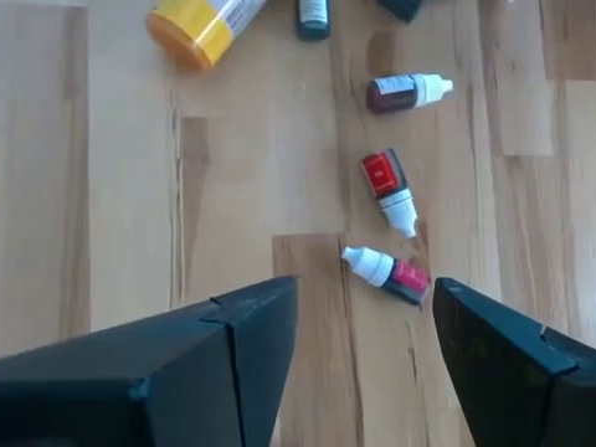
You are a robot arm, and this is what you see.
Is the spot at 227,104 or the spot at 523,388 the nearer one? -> The spot at 523,388
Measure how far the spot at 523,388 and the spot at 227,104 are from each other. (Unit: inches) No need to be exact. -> 8 inches
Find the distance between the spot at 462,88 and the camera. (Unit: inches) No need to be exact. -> 9 inches
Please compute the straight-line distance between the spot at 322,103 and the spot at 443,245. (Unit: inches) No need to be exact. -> 4 inches
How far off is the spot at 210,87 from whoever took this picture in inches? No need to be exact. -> 9 inches
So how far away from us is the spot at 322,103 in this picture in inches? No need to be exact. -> 9 inches
